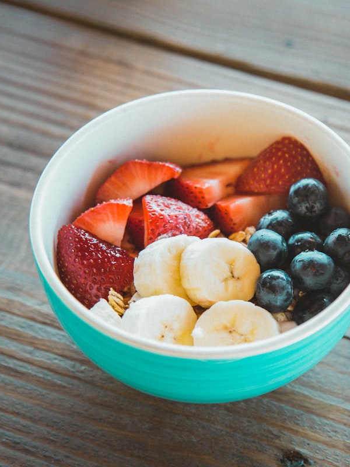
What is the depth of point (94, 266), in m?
0.375
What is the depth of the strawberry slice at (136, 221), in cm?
39.7
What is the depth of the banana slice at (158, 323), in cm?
35.3
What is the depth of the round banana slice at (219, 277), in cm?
36.5
